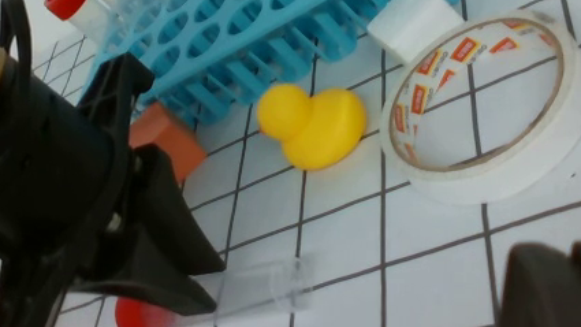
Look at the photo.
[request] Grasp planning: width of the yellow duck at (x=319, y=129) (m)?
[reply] 0.036 meters.
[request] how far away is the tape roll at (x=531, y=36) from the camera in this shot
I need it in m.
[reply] 0.370 meters.
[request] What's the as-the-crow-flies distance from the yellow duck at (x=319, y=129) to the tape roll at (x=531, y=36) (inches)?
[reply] 4.2 inches.
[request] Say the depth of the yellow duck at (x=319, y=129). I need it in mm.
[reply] 406 millimeters.
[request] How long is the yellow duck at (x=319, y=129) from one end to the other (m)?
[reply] 0.052 meters.
